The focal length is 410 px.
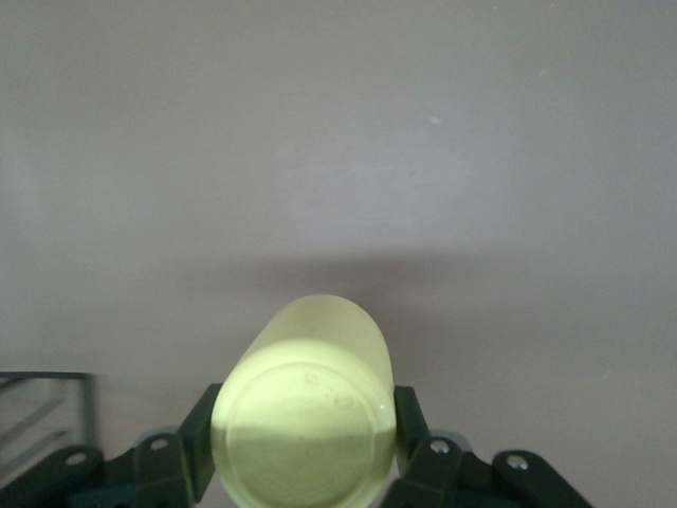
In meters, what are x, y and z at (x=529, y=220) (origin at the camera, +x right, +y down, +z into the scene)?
(0.158, -0.029, 0.343)

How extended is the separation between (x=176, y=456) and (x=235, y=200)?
280mm

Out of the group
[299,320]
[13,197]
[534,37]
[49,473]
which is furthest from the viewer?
[13,197]

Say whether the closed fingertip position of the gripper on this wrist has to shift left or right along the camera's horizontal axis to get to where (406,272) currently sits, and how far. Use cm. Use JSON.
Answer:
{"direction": "right", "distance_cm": 6.8}

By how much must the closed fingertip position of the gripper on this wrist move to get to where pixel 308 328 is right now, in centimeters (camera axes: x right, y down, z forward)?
(0.0, -3.6, -3.2)

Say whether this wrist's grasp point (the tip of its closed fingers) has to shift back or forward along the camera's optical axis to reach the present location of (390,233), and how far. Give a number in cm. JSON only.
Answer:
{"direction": "forward", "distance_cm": 19.0}

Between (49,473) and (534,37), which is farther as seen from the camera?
(534,37)

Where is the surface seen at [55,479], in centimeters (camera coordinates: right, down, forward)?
(-6.9, 5.4, 9.8)

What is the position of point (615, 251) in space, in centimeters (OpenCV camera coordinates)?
(22.9, -0.4, 33.9)

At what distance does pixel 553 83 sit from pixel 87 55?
1.331 feet

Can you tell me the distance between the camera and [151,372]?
1.265 ft

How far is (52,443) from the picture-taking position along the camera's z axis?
401 mm

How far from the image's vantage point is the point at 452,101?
340 millimetres

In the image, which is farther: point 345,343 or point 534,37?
point 534,37

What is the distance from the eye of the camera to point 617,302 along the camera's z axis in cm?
34.2

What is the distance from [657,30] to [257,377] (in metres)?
0.403

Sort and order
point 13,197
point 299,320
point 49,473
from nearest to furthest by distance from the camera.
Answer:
point 49,473
point 299,320
point 13,197

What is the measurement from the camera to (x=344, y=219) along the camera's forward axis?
0.357m

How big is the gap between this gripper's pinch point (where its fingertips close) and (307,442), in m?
0.049

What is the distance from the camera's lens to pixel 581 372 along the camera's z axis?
1.146 ft

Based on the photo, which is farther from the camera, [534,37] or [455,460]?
[534,37]

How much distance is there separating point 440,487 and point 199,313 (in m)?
0.322

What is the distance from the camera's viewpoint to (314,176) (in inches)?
14.02

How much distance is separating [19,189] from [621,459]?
0.597 m

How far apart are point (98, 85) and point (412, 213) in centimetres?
30.4

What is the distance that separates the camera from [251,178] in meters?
0.361

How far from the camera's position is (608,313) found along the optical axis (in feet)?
1.126
